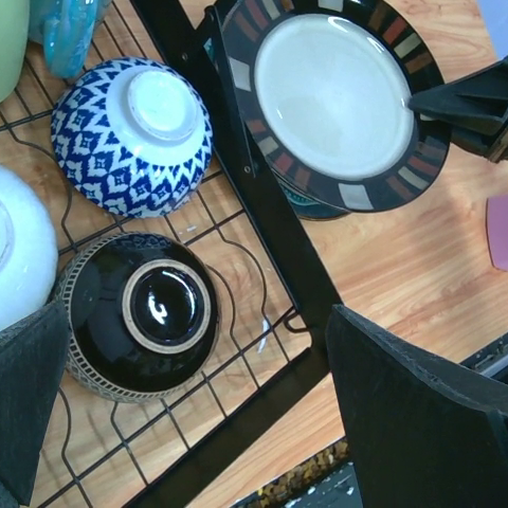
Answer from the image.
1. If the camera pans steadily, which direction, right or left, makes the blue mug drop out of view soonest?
right
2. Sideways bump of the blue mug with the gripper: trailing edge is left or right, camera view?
right
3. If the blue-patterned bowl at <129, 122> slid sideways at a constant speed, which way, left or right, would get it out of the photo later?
right
